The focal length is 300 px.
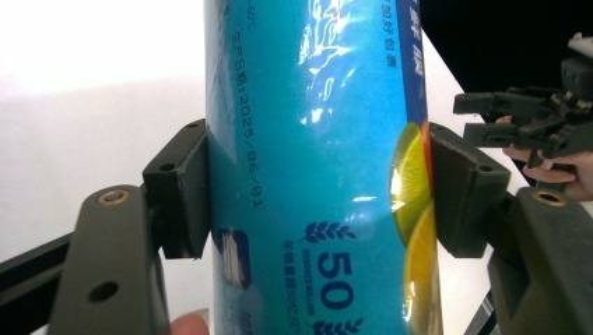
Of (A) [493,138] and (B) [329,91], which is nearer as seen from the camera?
(B) [329,91]

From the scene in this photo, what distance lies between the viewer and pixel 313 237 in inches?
2.64

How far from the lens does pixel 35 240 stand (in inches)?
6.46

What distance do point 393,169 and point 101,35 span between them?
256mm

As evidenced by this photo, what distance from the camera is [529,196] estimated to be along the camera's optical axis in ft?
0.24

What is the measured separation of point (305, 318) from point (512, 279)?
0.159 feet

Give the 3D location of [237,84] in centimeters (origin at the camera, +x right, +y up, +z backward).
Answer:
(-1.5, 2.1, -7.5)

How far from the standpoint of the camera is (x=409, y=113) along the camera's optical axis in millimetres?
75

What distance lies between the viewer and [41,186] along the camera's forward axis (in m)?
0.17

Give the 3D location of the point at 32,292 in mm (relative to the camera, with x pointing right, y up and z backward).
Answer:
(-54, -25, -61)

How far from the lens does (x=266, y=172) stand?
0.232 ft

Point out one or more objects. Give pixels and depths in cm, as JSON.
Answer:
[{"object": "tube", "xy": [315, 168], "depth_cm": 6.8}]

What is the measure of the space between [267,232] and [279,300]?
15 millimetres

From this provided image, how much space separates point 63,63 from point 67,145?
64 mm

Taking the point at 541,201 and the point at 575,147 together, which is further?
the point at 575,147

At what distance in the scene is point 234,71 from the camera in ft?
0.25

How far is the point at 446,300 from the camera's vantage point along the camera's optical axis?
310 millimetres
